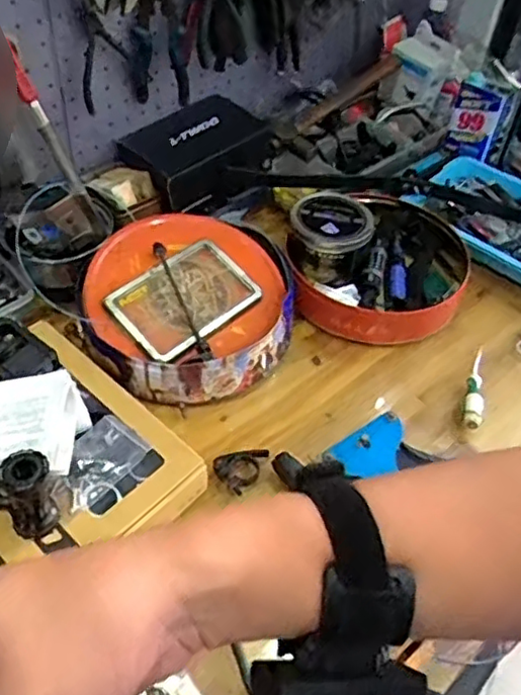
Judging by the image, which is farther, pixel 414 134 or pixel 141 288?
pixel 414 134

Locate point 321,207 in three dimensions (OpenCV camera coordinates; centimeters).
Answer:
(9.1, -21.1, 98.6)

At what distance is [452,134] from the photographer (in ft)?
3.979

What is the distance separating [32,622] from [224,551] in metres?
0.069

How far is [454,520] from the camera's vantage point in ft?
0.890

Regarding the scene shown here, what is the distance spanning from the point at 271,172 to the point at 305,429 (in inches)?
19.81

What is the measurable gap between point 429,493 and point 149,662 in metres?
0.126

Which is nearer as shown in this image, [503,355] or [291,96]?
[503,355]

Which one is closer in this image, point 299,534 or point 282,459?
point 299,534

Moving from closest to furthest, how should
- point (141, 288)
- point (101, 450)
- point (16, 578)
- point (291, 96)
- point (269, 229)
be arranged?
point (16, 578)
point (101, 450)
point (141, 288)
point (269, 229)
point (291, 96)

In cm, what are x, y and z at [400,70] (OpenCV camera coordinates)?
(26.7, -53.0, 124.5)

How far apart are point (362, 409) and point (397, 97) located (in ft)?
2.259

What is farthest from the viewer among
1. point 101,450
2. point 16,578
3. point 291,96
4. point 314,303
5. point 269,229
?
point 291,96

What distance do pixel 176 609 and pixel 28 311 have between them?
2.636ft

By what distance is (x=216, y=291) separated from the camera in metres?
0.908

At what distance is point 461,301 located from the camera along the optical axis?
1025mm

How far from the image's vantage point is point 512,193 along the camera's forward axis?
117.1 centimetres

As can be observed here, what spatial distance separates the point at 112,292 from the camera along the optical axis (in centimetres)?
86.4

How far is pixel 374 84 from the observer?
4.145ft

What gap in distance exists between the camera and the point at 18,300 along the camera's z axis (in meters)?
0.956

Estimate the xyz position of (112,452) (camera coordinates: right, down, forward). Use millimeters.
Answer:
(-167, 119, 743)

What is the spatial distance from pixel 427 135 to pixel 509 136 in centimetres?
14.7

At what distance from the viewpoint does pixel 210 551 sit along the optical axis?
0.239 metres
